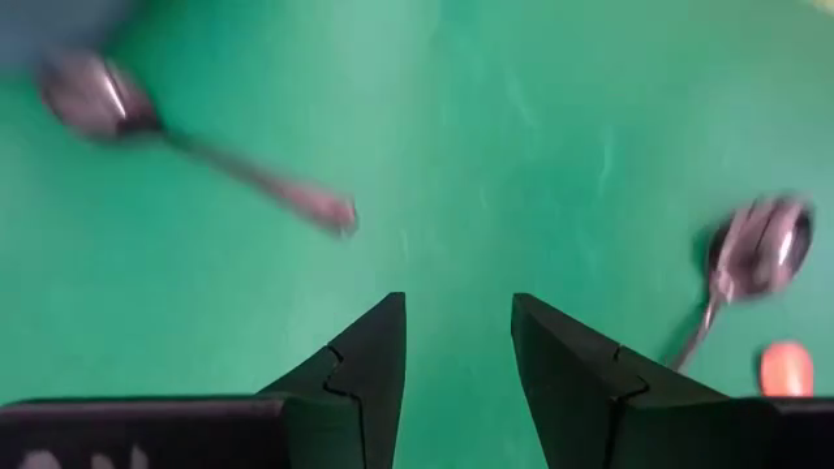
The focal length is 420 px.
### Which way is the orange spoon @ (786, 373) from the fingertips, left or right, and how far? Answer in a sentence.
I'd say 15.4 centimetres to the right.

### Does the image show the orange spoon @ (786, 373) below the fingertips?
Yes.

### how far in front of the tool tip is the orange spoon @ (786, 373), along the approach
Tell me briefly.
Approximately 6.0 centimetres.

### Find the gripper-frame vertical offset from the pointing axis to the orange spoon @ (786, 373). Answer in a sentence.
It's 6.5 centimetres down.

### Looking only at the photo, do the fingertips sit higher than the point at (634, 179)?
No.

